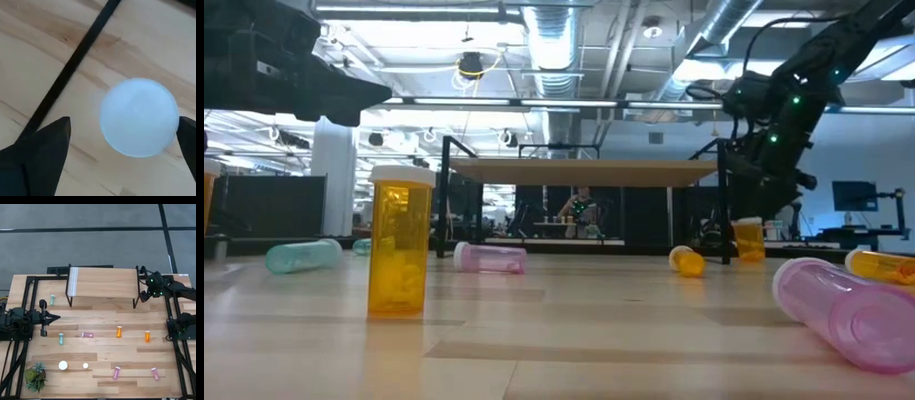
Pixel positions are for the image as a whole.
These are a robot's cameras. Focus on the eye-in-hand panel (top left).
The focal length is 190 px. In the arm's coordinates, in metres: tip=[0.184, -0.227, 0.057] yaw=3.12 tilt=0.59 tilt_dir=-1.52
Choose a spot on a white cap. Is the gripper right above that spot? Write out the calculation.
White cap: at (139, 117)
Going straight down, the gripper lands at: (125, 125)
Gap right in the image ≈ 0.009 m
Gap up in the image ≈ 0.004 m
Image right, in the arm's axes = (cos(yaw), sin(yaw)) = (cos(3.12), sin(3.12)) = (-1.000, 0.022)
Image up, in the arm's axes = (-sin(yaw), cos(yaw)) = (-0.022, -1.000)
Move = gap right · image right + gap up · image up = 0.009 · (-1.000, 0.022) + 0.004 · (-0.022, -1.000) = (-0.009, -0.004) m
Goal = tip + move = (0.184, -0.227) + (-0.009, -0.004) = (0.175, -0.231) m
Length of the move = √((-0.009)² + (-0.004)²) = 0.010 m
Lined up (within 0.02 m)? 0.010 < 0.02, so yes
